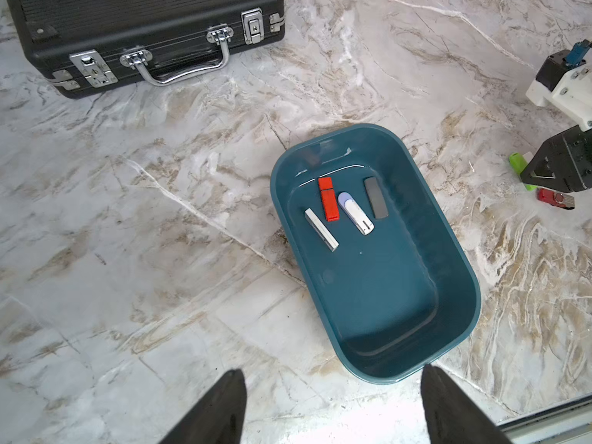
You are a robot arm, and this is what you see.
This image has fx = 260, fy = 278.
Operator: how much further forward from the gripper tips to the storage box near (x=373, y=298)
Measure in cm. Leave out the unit.
Robot: 17.9
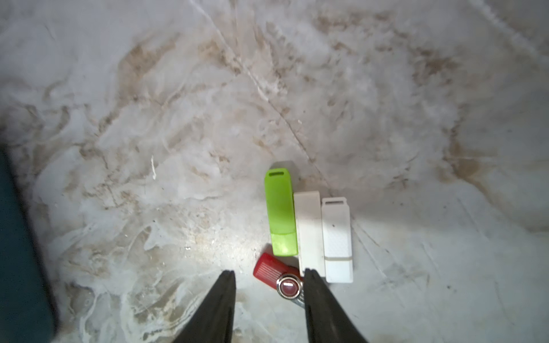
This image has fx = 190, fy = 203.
Operator: how much further forward from the gripper tips to the green flash drive
Measure in cm. Leave out the unit.
Robot: 4.4
